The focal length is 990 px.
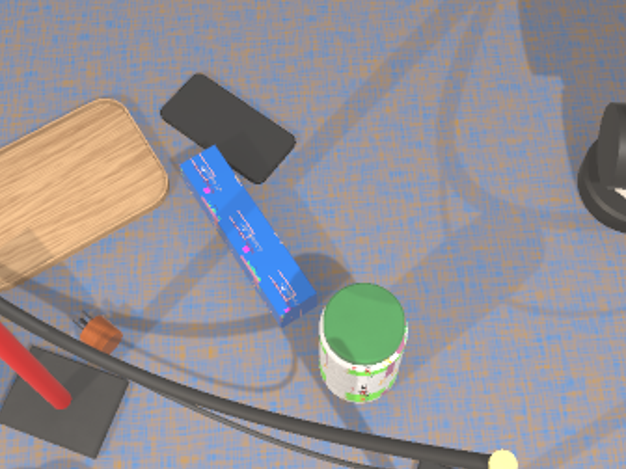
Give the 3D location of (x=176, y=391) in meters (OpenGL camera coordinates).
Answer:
(-0.095, -0.108, -0.695)

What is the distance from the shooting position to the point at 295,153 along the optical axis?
107.2 cm

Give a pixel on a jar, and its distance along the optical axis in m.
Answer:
(362, 341), 0.845 m

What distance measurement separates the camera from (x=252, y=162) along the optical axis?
1059mm

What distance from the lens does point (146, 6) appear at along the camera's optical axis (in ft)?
3.763

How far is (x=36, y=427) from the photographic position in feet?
3.114

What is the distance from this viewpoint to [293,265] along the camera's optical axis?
0.979 metres

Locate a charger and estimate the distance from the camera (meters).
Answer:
(99,334), 0.964 meters

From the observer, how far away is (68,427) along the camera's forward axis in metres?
0.949

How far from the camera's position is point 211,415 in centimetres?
74.1

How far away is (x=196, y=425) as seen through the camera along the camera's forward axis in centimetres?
96.4
